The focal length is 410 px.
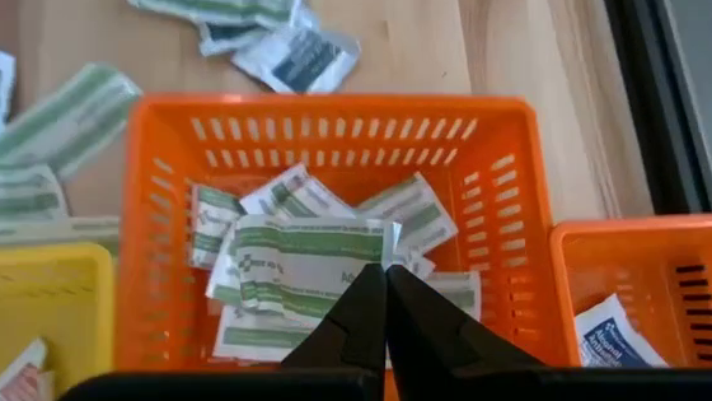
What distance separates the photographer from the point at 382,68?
0.224m

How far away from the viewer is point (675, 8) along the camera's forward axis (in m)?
0.238

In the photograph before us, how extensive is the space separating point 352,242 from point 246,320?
54 mm

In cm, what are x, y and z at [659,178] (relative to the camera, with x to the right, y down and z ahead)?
(16.1, -1.1, 22.0)

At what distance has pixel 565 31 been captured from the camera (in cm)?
24.3

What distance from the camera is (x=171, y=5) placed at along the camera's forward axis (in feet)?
0.700

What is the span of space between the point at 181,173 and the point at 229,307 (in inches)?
2.29

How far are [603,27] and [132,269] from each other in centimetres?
27.6

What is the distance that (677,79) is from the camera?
224mm

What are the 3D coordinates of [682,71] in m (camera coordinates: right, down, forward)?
(0.177, -0.070, 0.226)

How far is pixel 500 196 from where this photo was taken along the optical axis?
6.88 inches

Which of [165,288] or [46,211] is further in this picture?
[46,211]

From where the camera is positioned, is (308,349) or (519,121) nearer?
(308,349)

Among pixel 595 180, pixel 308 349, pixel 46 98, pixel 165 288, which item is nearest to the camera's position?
pixel 308 349

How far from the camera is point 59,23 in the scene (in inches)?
8.11

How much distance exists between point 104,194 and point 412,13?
18.6 centimetres

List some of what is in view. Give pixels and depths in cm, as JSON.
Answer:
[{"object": "green-and-white packet", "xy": [305, 271], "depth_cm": 17.0}, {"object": "orange basket", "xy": [495, 159], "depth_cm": 17.8}]

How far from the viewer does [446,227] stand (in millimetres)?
187
